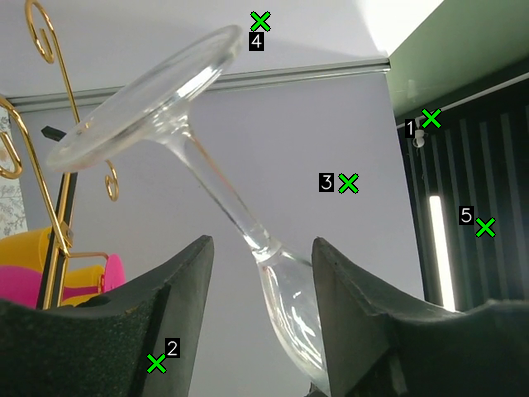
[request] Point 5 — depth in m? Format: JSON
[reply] {"value_m": 2.107}
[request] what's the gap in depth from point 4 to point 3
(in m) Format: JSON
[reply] {"value_m": 0.281}
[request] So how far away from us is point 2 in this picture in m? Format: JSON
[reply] {"value_m": 0.075}
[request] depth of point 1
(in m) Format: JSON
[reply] {"value_m": 2.247}
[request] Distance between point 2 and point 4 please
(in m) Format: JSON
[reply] {"value_m": 0.629}
